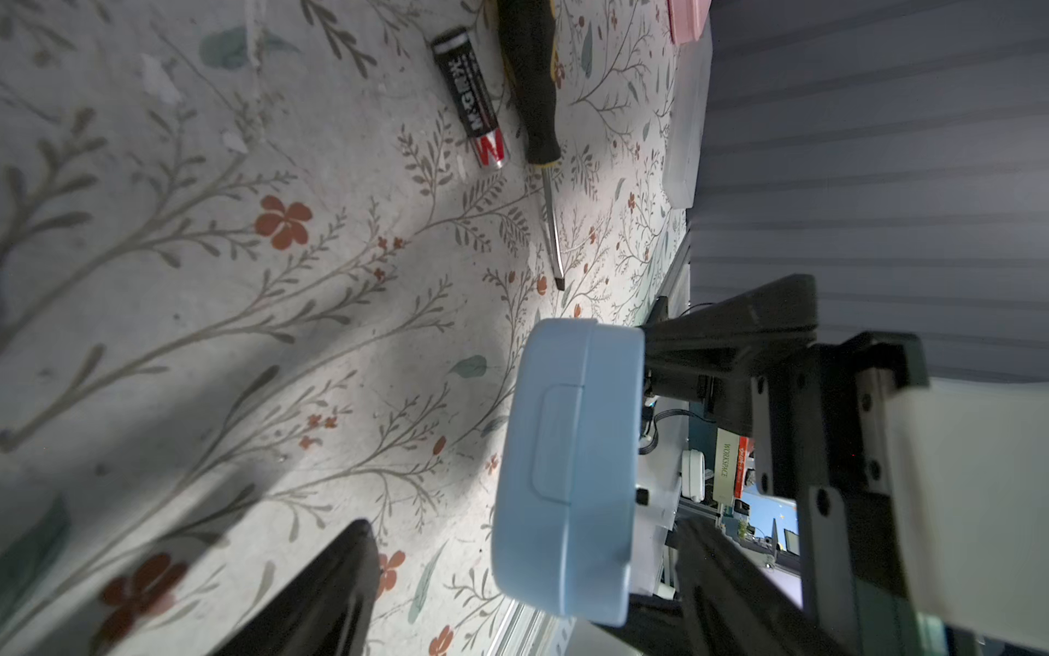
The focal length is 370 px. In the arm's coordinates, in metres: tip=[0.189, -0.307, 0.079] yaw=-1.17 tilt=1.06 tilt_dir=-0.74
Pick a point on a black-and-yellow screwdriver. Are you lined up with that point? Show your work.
Black-and-yellow screwdriver: at (533, 58)
Where the gripper would land if it went straight down: (523, 536)
Error right in the picture ≈ 0.070 m
Error up in the picture ≈ 0.152 m
Picture right, in the arm's axes = (cos(yaw), sin(yaw)) = (cos(-1.17), sin(-1.17)) = (0.390, -0.921)
Picture up, in the arm's axes = (-sin(yaw), cos(yaw)) = (0.921, 0.390)
Move = error right × picture right + error up × picture up = 0.070 × (0.390, -0.921) + 0.152 × (0.921, 0.390) = (0.167, -0.005) m
Target = tip + move = (0.189, -0.307) + (0.167, -0.005) = (0.356, -0.312) m
Length of the move = √(0.167² + (-0.005)²) = 0.167 m
Lined up (within 0.02 m)? 0.167 ≥ 0.02, so no
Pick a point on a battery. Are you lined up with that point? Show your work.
Battery: at (453, 51)
Where the gripper would land if it went straight down: (523, 536)
Error right in the picture ≈ 0.029 m (measured in the arm's xy plane; from this camera angle, the point appears left of the landing spot)
Error up in the picture ≈ 0.138 m
Picture right, in the arm's axes = (cos(yaw), sin(yaw)) = (cos(-1.17), sin(-1.17)) = (0.390, -0.921)
Picture up, in the arm's axes = (-sin(yaw), cos(yaw)) = (0.921, 0.390)
Move = error right × picture right + error up × picture up = 0.029 × (0.390, -0.921) + 0.138 × (0.921, 0.390) = (0.138, 0.027) m
Target = tip + move = (0.189, -0.307) + (0.138, 0.027) = (0.327, -0.280) m
Length of the move = √(0.138² + 0.027²) = 0.141 m
Lined up (within 0.02 m)? 0.141 ≥ 0.02, so no
